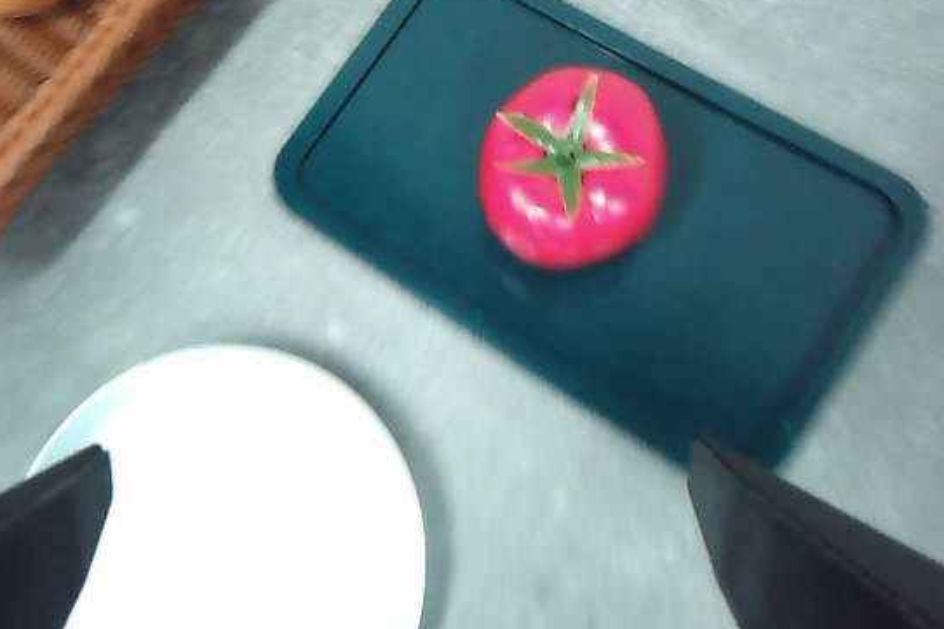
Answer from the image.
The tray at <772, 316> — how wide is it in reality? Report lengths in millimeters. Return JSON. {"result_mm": 158}
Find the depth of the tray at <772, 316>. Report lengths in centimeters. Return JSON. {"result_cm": 34.0}
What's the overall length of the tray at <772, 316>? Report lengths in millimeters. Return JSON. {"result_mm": 262}
